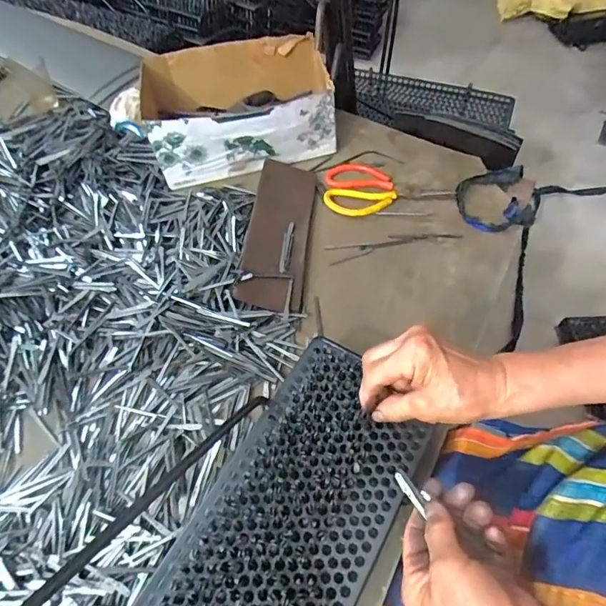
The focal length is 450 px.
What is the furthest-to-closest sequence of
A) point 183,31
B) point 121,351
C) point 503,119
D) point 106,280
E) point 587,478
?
point 183,31
point 503,119
point 106,280
point 121,351
point 587,478

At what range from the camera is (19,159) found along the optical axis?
740 mm

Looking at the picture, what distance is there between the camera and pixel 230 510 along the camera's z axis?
0.381 meters

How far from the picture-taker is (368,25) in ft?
6.134

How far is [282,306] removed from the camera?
0.567 metres

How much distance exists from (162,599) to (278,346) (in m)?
0.275

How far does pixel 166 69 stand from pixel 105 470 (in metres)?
0.635

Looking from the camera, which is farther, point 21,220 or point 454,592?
point 21,220

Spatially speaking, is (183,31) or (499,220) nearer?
(499,220)

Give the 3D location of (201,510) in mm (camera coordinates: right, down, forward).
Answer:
(-87, 178, 388)

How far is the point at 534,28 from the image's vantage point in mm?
1860

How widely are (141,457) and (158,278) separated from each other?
226 millimetres

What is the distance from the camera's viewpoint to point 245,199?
2.269ft

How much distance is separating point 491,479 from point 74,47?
3.614 feet

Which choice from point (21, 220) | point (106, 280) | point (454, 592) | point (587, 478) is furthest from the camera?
point (21, 220)

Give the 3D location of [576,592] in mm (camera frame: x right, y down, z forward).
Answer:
(172, 182, 285)

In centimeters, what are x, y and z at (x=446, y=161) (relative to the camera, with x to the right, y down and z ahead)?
(23.0, -22.7, 72.9)

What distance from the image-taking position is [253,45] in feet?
2.461

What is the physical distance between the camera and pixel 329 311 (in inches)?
22.63

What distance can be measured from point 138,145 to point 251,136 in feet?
0.726

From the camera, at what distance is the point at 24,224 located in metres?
0.677

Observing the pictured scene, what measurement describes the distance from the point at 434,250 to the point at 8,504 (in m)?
0.570

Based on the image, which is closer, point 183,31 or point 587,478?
point 587,478
